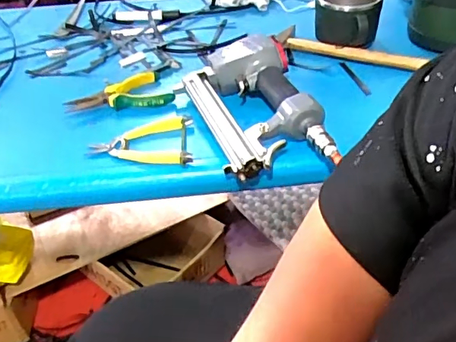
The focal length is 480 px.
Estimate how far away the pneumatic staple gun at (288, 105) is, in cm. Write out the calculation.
Opposite edges: (269, 36), (334, 165)
Actual size across the line of sight ≈ 18.8 cm
Size in the image = √((334 - 269)² + (165 - 36)²) = 144 px
Distance = focal length · actual size / size in the image = 480 · 18.8 / 144 = 62.7 cm
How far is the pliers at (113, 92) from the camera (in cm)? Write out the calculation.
Opposite edges: (64, 103), (175, 94)
Actual size across the line of sight ≈ 16.5 cm
Size in the image = √((175 - 64)² + (103 - 94)²) = 111 px
Distance = focal length · actual size / size in the image = 480 · 16.5 / 111 = 71.4 cm
